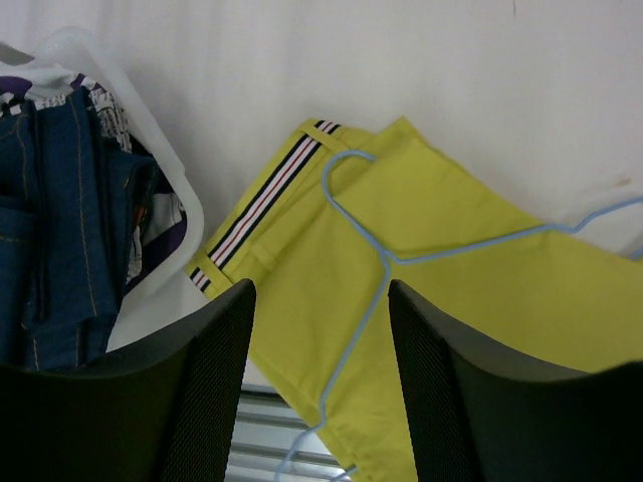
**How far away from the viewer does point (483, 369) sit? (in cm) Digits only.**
7.2

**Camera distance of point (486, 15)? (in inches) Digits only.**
14.8

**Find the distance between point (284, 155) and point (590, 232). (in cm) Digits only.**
27.5

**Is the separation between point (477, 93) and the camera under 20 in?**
Yes

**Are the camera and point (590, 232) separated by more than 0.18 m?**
Yes

